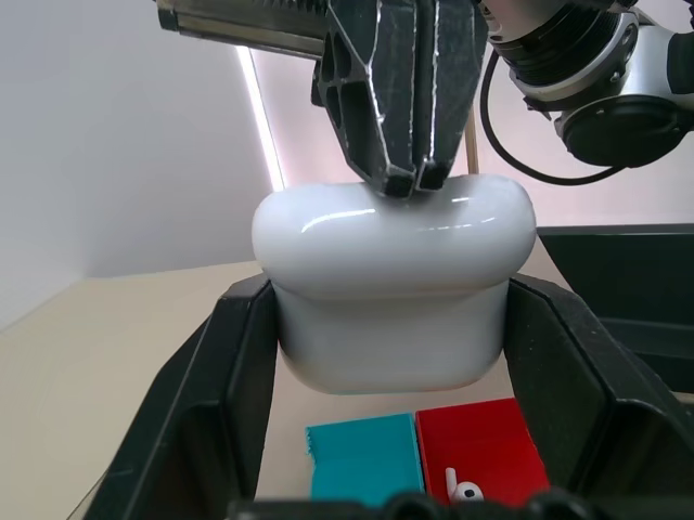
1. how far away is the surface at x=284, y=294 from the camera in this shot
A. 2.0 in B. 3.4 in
B
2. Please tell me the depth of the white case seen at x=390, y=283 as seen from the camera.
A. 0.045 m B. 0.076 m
B
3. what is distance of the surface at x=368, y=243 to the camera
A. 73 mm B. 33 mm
A
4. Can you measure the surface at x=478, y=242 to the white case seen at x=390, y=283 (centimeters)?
1.7 cm
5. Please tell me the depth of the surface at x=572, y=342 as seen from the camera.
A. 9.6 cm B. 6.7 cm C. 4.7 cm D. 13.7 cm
B
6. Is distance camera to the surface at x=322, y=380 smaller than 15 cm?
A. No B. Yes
B
